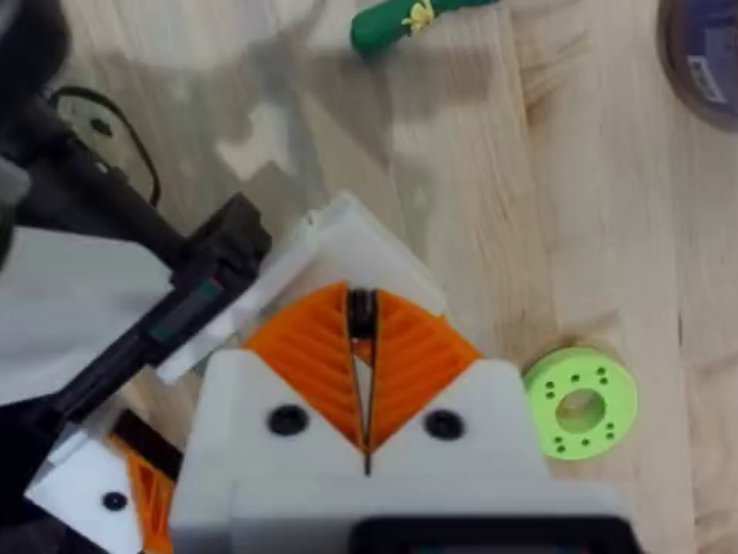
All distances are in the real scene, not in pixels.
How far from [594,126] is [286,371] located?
29.7 cm

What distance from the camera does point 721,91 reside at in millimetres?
316

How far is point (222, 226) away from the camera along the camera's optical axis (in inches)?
7.48

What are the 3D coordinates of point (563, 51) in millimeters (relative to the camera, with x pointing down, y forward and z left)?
(-140, 350, -120)

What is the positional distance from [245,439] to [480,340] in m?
0.304

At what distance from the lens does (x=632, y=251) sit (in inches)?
15.75

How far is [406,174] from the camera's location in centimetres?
36.8

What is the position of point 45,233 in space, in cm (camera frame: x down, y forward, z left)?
(-1.1, 14.0, 8.2)

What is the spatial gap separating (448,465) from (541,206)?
0.290 metres

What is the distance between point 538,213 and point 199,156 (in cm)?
22.8

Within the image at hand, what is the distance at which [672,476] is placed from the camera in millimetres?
471

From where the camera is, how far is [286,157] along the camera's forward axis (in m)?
0.358

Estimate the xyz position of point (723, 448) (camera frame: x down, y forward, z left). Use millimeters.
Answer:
(139, 465, -287)

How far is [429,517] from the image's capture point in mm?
100

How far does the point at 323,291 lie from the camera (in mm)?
189

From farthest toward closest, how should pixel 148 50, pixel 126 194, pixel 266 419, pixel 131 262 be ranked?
pixel 148 50 > pixel 126 194 > pixel 131 262 > pixel 266 419

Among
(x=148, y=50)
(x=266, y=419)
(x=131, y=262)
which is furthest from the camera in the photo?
(x=148, y=50)

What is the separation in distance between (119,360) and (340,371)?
0.259ft

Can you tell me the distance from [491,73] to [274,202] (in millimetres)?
160

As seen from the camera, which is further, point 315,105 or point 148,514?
point 315,105

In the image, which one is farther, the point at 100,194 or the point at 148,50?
the point at 148,50

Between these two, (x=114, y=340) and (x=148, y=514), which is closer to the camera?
(x=114, y=340)

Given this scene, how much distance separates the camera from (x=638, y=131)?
371mm
